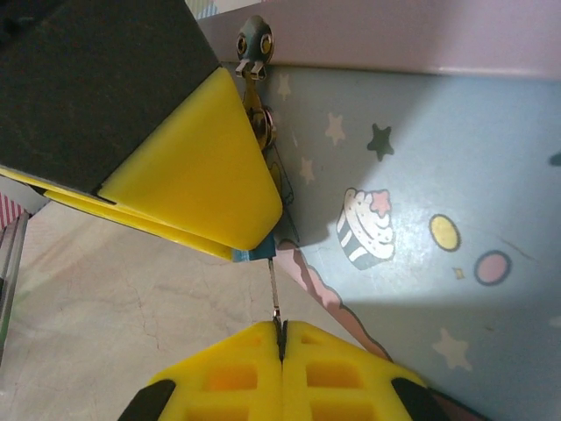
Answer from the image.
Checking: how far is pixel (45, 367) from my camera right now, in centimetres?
Roughly 28.4 centimetres from the viewpoint.
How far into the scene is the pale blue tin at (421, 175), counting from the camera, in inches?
2.3 inches.
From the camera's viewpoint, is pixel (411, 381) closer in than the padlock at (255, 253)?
Yes
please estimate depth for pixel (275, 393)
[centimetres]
Depth: 6.0 centimetres.
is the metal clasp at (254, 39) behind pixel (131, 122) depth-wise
Yes
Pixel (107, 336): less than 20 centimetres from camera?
No
